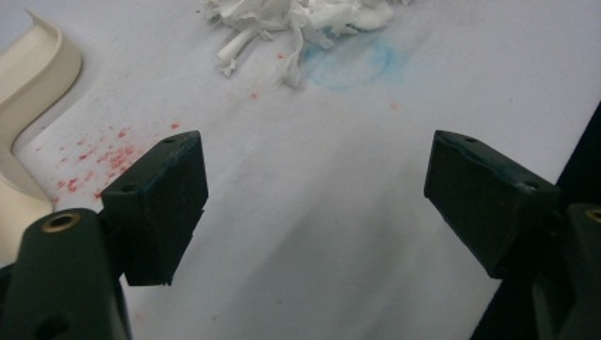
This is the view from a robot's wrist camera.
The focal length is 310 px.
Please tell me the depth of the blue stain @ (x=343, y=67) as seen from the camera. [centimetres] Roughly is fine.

16 cm

